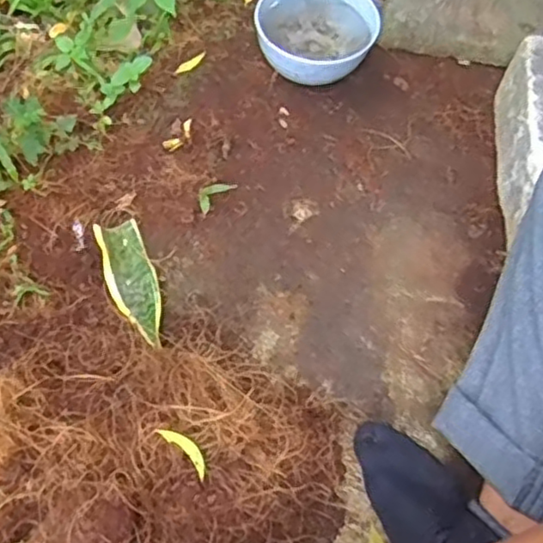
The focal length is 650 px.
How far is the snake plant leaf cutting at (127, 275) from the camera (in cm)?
67.8
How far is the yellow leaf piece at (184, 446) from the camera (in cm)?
52.3
